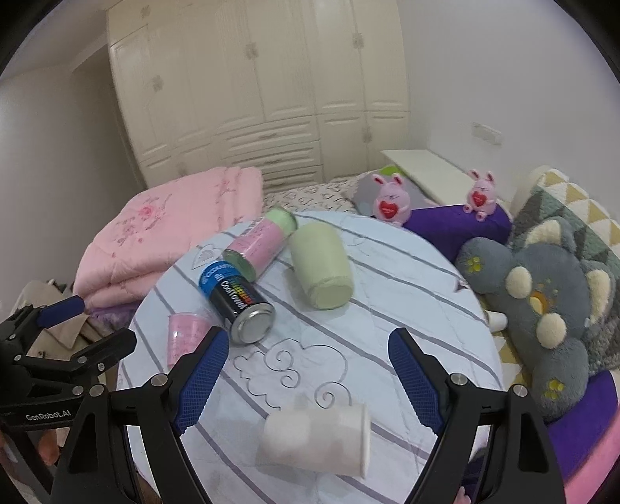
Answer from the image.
Query: How far off is the spot at pixel <475, 125> from whoever took this picture?
a) 98 cm
b) 164 cm
c) 276 cm
d) 464 cm
Result: a)
Query: For this image, determine the depth of the spot at pixel <348, 272>.
a) 66 cm
b) 20 cm
c) 44 cm
d) 30 cm
Result: d)
Query: Guess how far the spot at pixel <506, 301> is from the lens.
a) 52 cm
b) 81 cm
c) 127 cm
d) 197 cm
Result: a)
